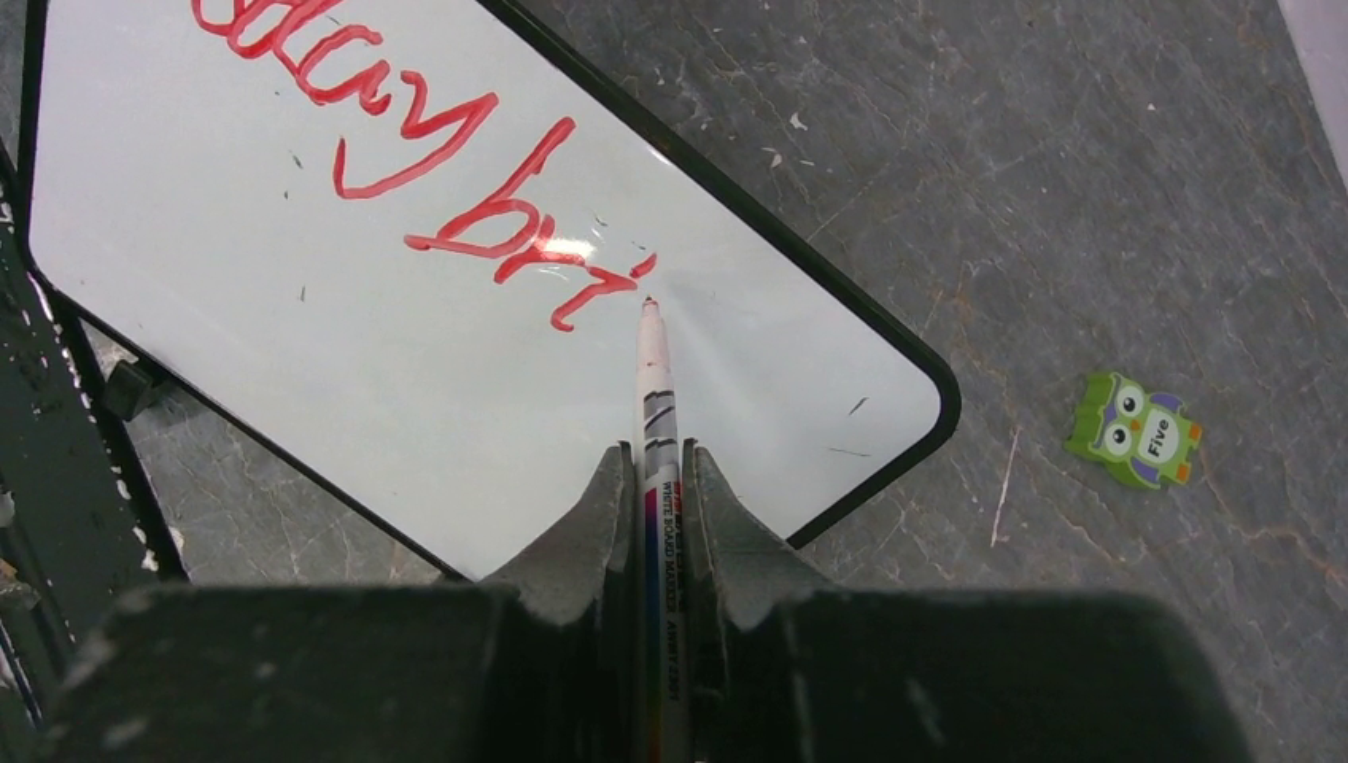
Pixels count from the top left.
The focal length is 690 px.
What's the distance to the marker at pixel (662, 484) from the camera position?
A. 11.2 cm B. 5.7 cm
A

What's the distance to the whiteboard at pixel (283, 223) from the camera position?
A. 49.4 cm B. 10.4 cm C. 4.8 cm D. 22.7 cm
D

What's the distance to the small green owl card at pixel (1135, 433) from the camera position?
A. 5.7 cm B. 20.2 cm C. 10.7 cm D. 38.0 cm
D

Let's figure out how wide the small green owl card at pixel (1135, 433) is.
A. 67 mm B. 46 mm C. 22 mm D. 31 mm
A

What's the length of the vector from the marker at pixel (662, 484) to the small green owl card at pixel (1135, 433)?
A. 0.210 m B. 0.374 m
B

